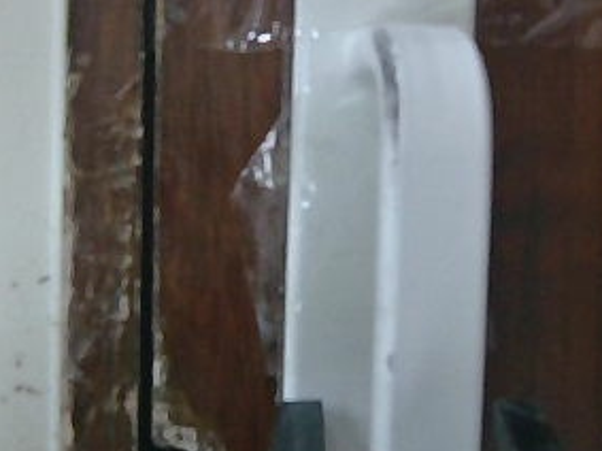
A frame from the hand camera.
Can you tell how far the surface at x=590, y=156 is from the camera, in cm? 17.5
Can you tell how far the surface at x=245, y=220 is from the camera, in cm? 16.6
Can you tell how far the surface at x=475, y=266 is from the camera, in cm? 13.4
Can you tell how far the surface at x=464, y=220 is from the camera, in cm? 13.4
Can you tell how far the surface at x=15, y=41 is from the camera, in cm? 16.5
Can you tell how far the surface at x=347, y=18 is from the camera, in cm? 16.1
